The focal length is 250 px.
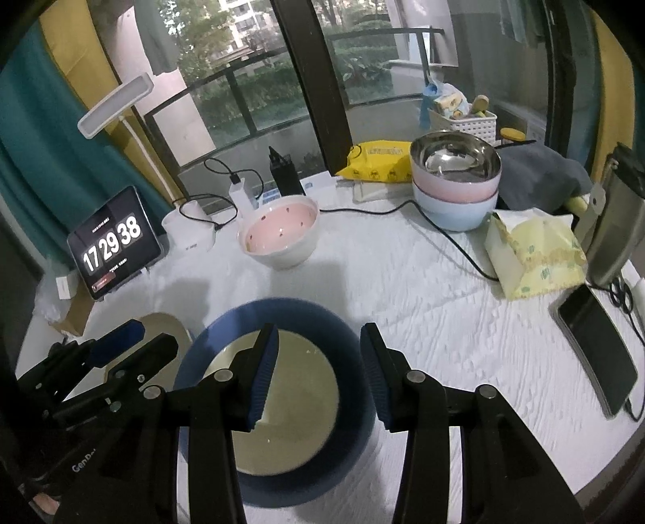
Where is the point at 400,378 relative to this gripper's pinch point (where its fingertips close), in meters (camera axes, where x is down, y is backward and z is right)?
(0.005, 0.050, 0.028)

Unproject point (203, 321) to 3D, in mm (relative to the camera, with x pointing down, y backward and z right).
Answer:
(82, -321, -165)

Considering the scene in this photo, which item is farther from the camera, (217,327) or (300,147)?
(300,147)

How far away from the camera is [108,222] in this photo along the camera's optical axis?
0.397 meters

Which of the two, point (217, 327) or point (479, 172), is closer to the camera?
point (217, 327)

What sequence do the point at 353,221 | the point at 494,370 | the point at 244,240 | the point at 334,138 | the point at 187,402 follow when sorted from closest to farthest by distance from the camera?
the point at 187,402 < the point at 494,370 < the point at 244,240 < the point at 353,221 < the point at 334,138

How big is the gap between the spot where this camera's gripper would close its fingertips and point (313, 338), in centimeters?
6.0

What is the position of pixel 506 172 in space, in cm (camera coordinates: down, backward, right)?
(-13.6, -27.3, 27.8)

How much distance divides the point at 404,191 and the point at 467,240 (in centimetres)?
13.4

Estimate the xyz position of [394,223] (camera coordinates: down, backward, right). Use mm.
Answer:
(-57, -345, 108)

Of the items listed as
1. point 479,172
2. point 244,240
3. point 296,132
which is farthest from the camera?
point 296,132

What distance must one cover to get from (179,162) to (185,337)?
2011 mm

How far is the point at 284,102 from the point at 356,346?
5.458 ft

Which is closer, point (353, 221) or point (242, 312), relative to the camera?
point (242, 312)

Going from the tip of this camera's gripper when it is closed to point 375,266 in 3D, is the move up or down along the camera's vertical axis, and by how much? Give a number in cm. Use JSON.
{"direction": "up", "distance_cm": 3.2}

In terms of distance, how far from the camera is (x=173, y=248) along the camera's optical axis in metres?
0.467

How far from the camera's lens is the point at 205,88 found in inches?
52.85

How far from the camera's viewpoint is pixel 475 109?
299mm

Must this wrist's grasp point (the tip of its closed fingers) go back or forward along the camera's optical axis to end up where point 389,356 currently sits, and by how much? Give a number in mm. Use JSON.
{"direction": "back", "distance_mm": 38}

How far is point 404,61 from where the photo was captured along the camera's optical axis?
4.984 feet

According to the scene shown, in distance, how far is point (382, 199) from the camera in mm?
387

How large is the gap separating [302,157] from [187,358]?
1.798 m

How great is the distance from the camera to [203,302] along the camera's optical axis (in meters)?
0.348

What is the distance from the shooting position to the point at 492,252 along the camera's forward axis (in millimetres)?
239

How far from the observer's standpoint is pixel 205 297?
352 millimetres

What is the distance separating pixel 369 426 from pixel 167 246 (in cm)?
53.9

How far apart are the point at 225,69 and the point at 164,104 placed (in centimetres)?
55.2
